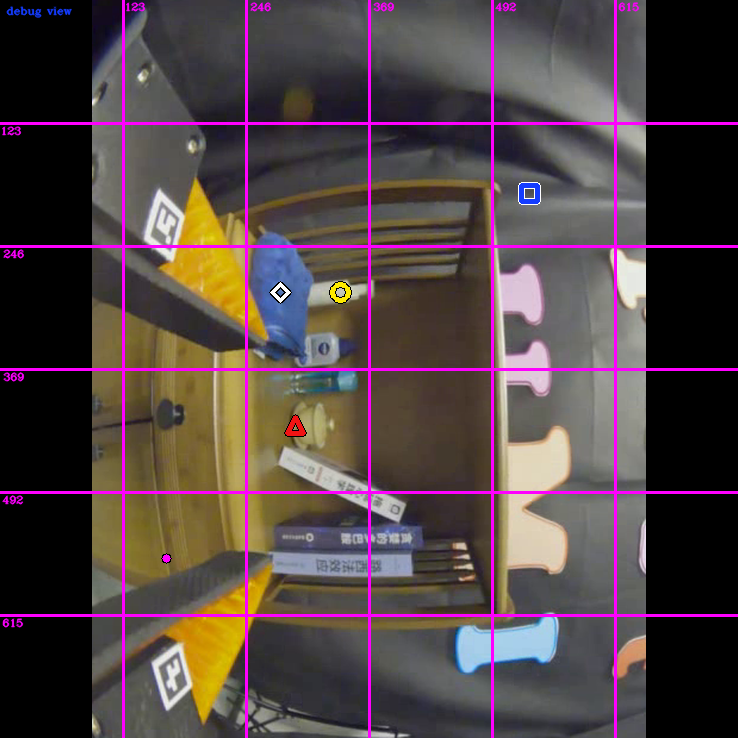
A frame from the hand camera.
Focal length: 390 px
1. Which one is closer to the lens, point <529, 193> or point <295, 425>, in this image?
point <295, 425>
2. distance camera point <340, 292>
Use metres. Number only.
0.712
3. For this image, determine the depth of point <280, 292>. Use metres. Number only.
0.545
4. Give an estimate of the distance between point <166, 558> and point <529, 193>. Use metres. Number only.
1.104
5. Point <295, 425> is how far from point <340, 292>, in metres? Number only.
0.258
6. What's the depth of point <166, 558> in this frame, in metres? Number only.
0.439
